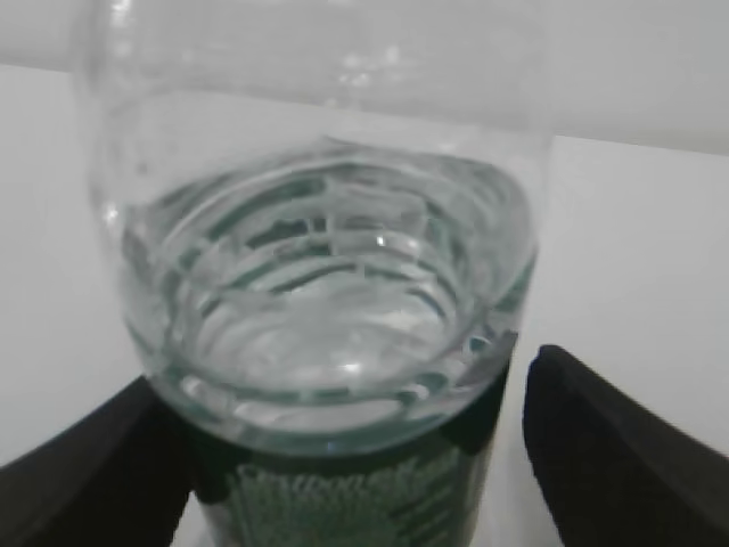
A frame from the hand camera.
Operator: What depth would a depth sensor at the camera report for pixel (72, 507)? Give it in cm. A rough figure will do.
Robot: 7
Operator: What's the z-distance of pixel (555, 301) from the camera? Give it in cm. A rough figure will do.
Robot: 20
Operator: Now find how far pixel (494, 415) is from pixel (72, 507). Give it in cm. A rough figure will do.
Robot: 12
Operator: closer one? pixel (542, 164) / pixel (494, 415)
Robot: pixel (494, 415)
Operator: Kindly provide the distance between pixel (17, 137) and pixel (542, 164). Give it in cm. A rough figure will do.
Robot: 28
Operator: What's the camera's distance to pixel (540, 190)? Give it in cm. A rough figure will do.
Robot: 25
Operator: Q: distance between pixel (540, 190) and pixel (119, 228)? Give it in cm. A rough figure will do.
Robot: 19
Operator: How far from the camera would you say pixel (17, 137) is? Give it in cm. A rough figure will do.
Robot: 31
